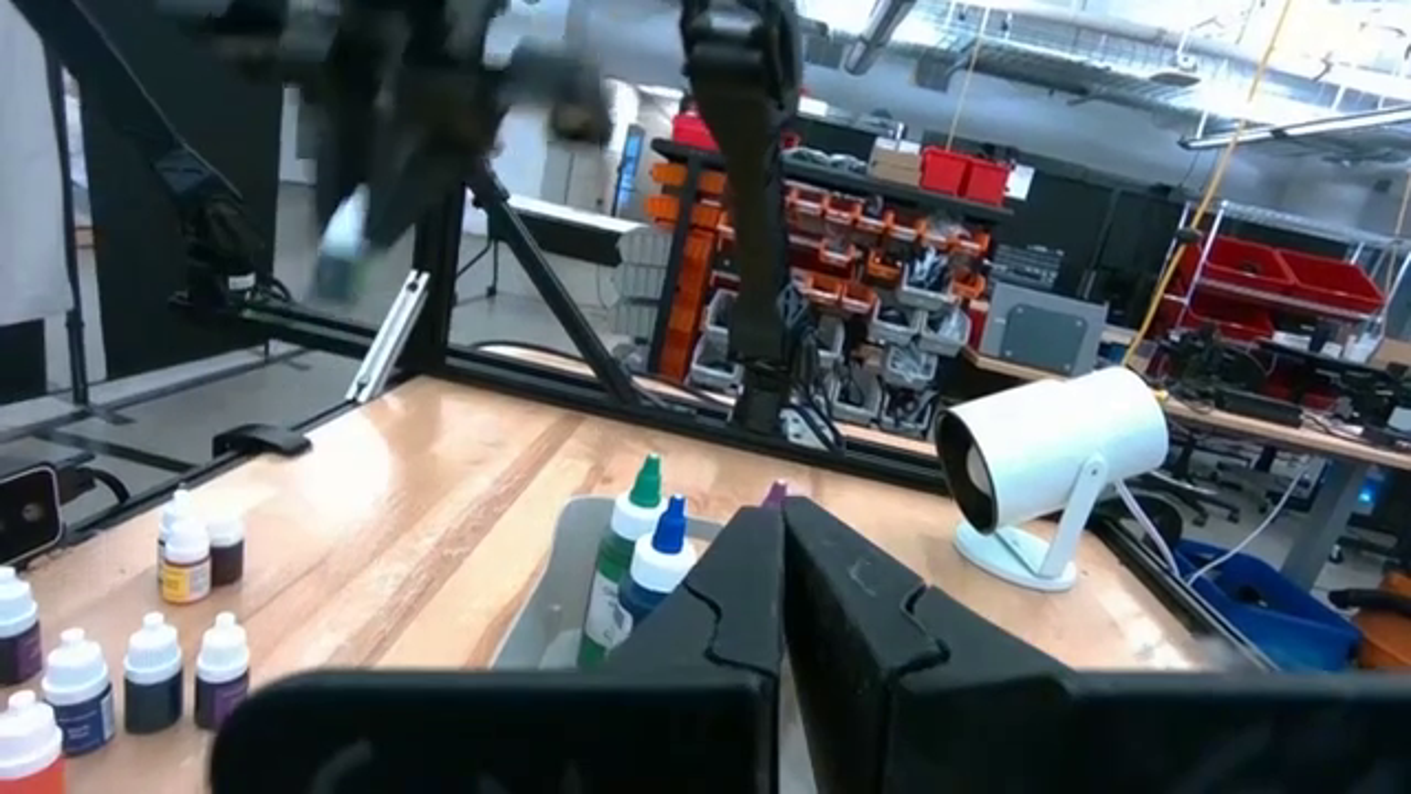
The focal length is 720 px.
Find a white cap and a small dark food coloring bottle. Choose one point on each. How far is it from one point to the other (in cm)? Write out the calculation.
White cap: at (76, 673), depth ≈ 25.9 cm
Small dark food coloring bottle: at (155, 649), depth ≈ 27.4 cm
Difference across the image ≈ 1.7 cm
Depth difference = 27.4 - 25.9 = 1.5 cm
Distance = √(difference across the image² + depth difference²) = √(1.7² + 1.5²) = 2.3 cm
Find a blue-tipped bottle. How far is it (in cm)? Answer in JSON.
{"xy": [664, 559], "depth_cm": 31.8}
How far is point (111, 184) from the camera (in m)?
2.168
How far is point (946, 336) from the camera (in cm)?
222.6
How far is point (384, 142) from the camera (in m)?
0.288
